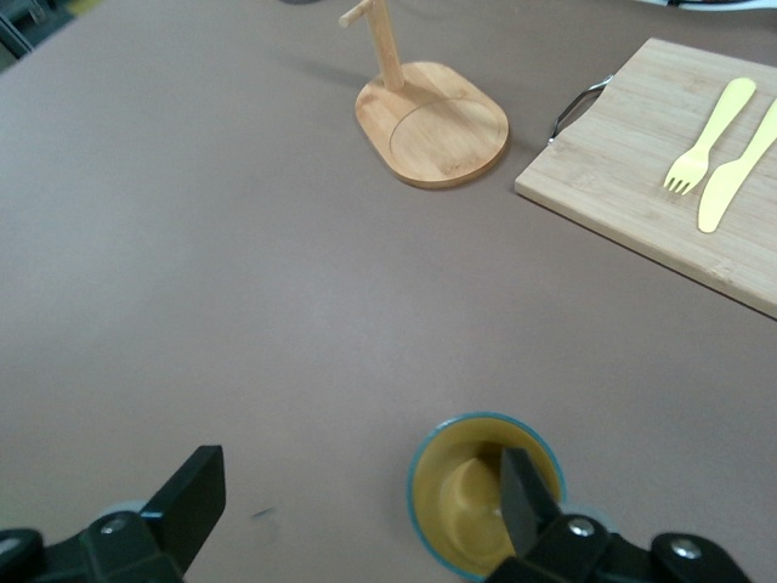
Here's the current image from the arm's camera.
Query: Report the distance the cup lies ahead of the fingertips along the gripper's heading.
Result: About 10.2 cm.
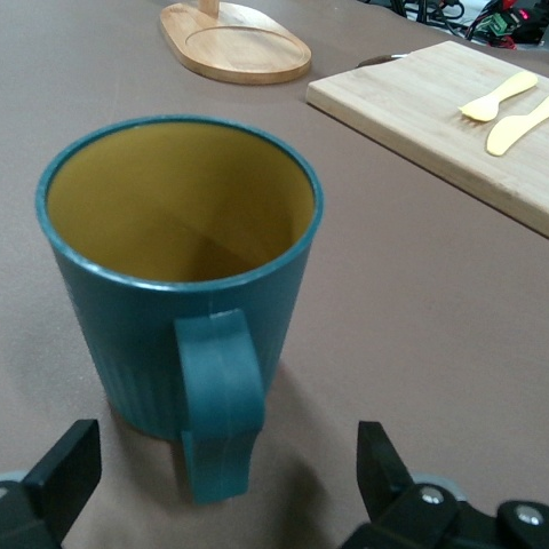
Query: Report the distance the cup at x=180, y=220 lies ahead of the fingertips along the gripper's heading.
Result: About 2.3 cm.
